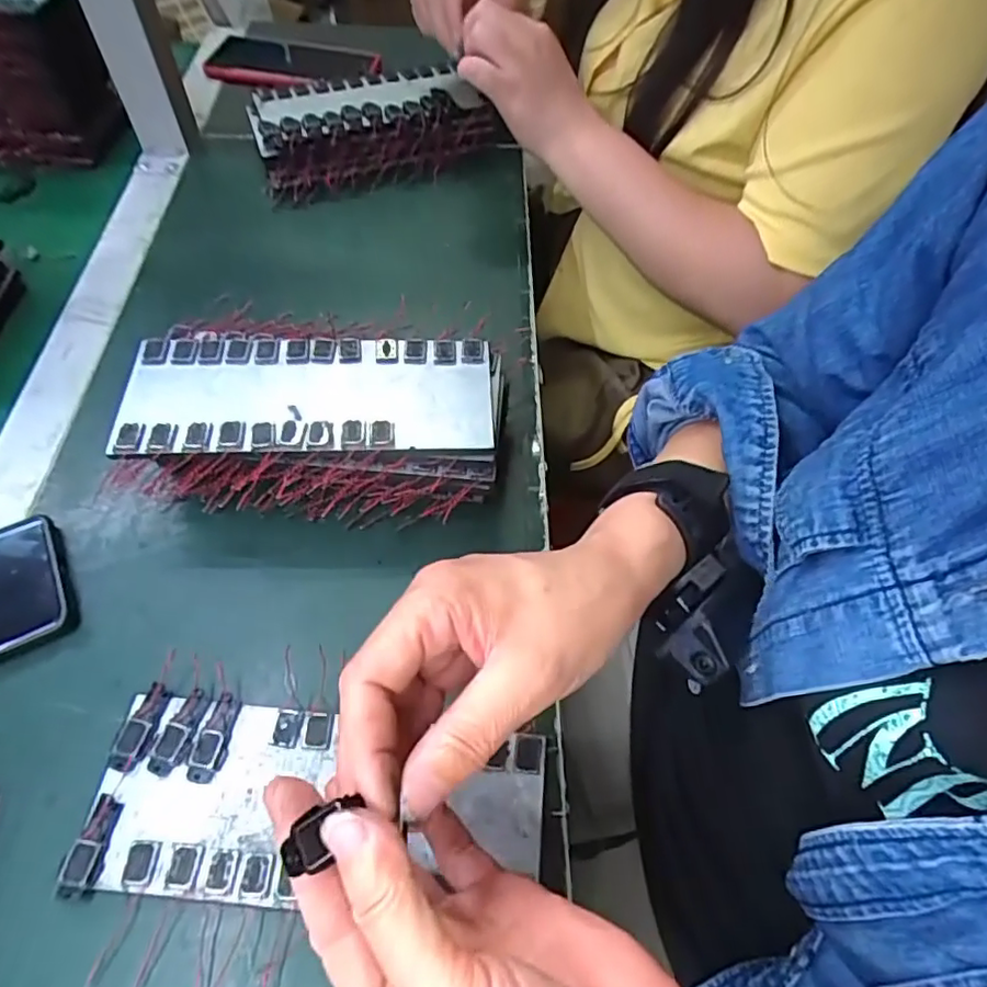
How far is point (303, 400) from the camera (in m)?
0.352
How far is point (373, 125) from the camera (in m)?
0.565
